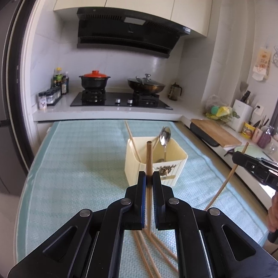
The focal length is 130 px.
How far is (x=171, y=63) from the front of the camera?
123.3 centimetres

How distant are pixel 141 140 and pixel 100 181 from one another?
0.189 m

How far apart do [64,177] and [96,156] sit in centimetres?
15.4

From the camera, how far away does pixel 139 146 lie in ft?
1.389

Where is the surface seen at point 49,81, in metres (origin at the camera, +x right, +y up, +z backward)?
(-0.746, 0.474, -0.837)

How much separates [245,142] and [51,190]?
3.557 feet

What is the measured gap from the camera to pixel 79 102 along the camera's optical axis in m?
0.824

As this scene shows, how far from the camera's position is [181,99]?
49.77 inches

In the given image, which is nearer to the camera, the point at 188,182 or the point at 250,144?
the point at 188,182

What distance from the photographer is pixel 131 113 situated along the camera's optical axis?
80.8 centimetres

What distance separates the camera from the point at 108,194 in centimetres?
36.0

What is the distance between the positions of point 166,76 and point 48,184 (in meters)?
1.398

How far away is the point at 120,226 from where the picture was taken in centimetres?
6.1

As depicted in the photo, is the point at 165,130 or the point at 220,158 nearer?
the point at 165,130

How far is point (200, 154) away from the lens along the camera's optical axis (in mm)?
607

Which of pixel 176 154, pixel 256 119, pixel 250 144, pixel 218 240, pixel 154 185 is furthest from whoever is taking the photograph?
pixel 256 119

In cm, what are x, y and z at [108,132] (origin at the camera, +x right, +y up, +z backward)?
(-15.8, 3.3, -66.3)
